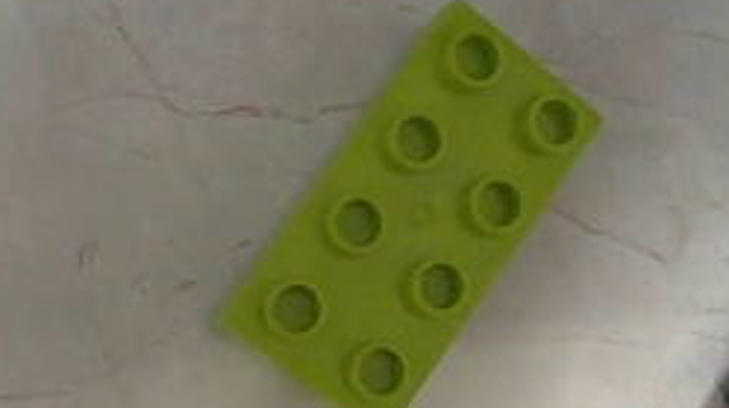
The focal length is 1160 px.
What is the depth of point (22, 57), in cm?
18.2
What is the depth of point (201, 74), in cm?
18.9
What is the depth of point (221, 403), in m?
0.191
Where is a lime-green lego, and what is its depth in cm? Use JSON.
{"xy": [380, 265], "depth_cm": 17.7}
